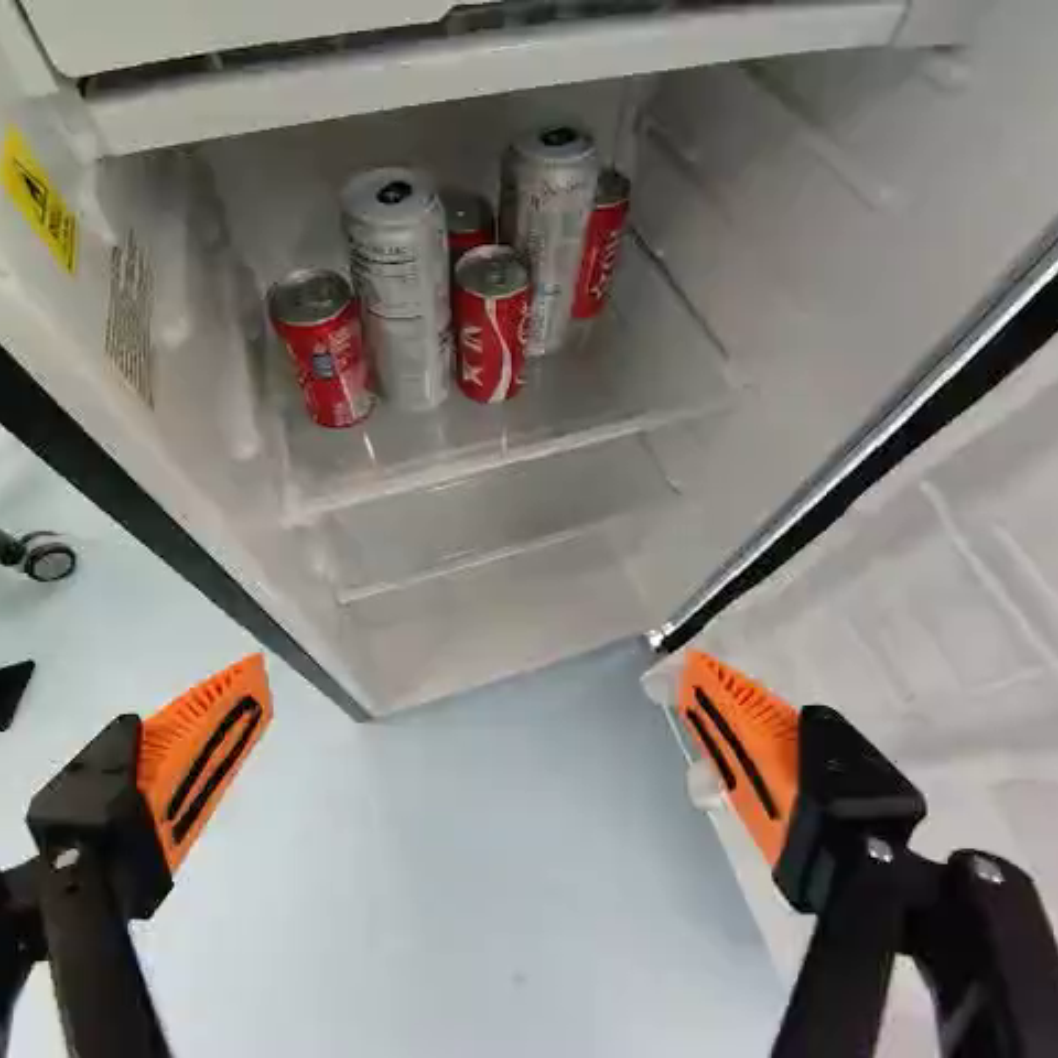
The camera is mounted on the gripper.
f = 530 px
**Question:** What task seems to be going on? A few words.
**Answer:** Handling drinks in a fridge

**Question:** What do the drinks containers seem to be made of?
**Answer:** They seem to be made of metal.

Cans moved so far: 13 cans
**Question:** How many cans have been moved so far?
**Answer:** So far, 13 cans have been moved.

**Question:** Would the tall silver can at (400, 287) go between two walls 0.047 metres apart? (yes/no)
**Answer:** no

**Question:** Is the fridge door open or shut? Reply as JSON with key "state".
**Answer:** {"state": "open"}

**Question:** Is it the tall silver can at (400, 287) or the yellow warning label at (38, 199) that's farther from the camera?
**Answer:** the tall silver can

